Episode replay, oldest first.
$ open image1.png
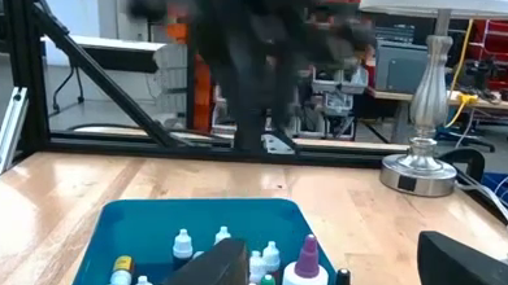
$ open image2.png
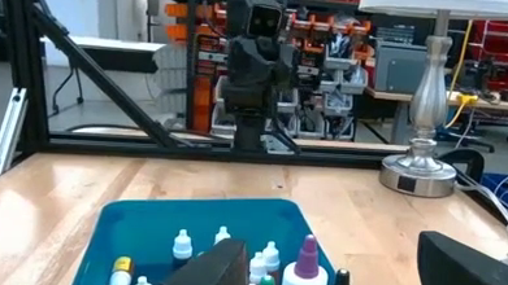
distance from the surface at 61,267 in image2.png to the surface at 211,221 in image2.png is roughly 156 mm
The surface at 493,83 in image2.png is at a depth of 2806 mm.
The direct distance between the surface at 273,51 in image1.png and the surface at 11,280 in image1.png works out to 317 mm.
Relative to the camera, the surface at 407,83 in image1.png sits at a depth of 2180 mm.
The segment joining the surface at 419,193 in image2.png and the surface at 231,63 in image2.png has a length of 355 mm.
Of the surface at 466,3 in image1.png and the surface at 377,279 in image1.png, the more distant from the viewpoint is the surface at 466,3 in image1.png.
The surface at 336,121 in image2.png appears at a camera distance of 2324 mm.
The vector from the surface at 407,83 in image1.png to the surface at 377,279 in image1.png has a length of 1941 mm.
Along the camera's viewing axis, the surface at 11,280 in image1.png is 397 mm out.
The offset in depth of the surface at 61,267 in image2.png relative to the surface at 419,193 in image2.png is -228 mm.
